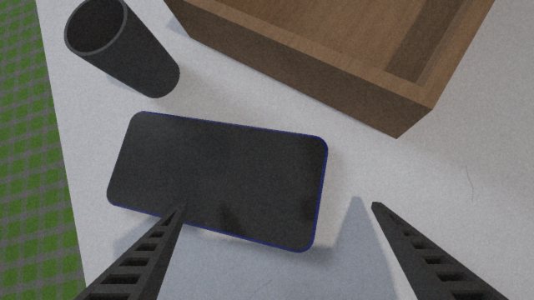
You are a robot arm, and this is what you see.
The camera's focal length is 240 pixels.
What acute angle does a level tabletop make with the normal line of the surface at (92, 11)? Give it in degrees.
1 degree.

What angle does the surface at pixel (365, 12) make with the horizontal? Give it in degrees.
0 degrees.

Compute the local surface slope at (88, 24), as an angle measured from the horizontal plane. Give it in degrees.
89 degrees.

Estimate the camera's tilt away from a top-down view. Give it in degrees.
17 degrees.

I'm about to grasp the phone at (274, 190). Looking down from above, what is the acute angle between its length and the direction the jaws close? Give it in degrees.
12 degrees.

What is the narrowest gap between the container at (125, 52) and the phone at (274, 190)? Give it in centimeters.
1.3 cm.

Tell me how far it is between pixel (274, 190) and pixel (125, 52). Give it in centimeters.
12.0 cm.

